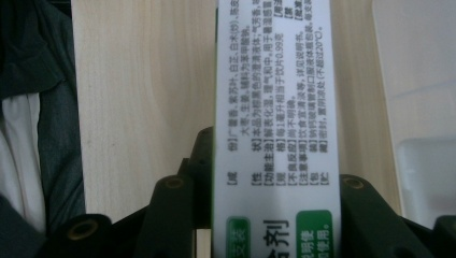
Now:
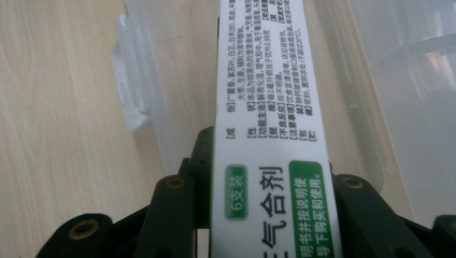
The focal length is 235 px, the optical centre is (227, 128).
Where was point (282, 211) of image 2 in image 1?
moved
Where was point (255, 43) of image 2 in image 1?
moved
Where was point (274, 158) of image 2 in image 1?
moved
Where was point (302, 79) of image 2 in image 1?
moved
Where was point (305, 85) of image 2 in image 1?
moved
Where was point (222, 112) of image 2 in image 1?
moved
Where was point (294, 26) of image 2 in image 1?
moved
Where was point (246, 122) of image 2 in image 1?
moved
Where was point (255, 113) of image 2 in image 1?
moved
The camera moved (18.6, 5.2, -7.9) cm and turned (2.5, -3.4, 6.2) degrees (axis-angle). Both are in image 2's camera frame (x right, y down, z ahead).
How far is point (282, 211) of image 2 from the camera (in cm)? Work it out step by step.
In image 1: it moved, so can't triangulate
Depth by eye ~ 6.3 cm
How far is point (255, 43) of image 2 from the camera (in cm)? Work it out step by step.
In image 1: it moved, so can't triangulate
Depth by eye ~ 8.3 cm
